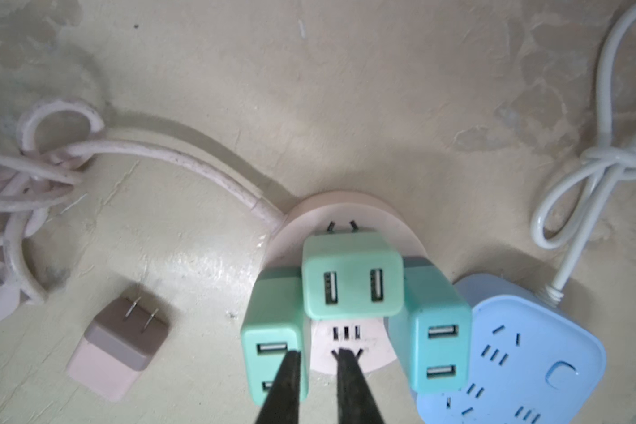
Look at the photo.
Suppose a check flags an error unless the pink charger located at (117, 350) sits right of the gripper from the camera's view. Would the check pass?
No.
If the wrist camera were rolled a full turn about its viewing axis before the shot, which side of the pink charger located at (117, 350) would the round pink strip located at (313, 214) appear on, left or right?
Right.
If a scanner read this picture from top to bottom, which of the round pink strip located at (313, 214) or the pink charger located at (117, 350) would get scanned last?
The pink charger.
